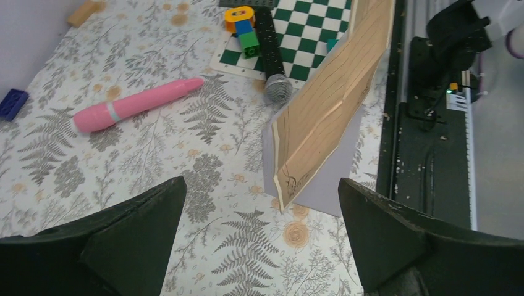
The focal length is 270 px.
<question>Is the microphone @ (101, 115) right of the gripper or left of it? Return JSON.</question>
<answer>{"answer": "left"}</answer>
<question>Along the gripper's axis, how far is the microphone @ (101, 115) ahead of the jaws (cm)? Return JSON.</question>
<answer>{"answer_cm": 26.2}</answer>
